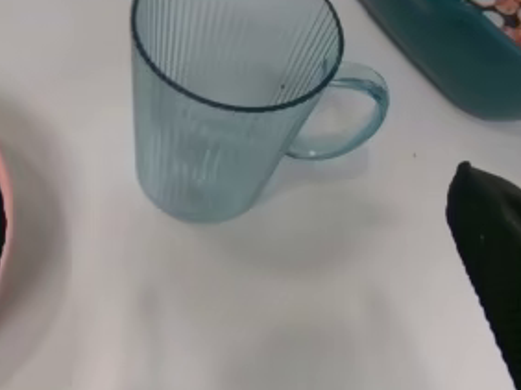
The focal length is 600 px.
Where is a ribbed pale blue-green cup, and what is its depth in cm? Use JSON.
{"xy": [237, 30], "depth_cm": 27.3}
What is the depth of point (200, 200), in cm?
29.2
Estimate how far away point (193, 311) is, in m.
0.294
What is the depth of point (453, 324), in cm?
30.4
